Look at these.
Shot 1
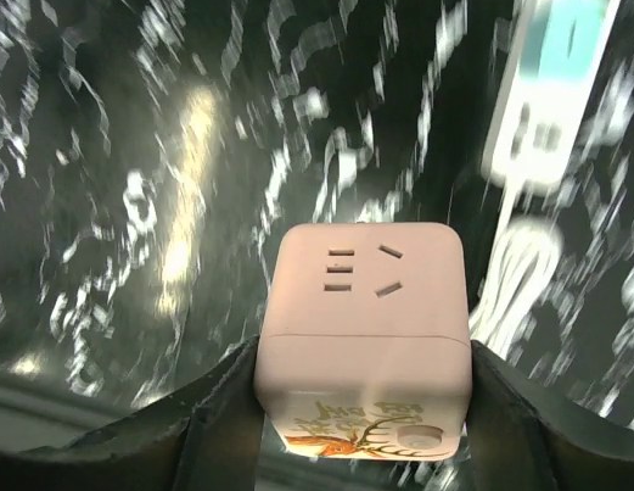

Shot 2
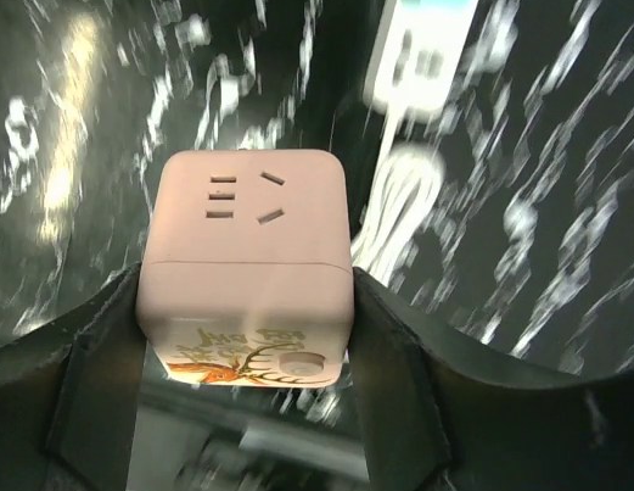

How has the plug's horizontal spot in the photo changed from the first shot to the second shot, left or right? left
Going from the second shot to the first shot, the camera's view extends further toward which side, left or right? left
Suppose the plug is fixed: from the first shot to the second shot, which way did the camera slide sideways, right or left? right
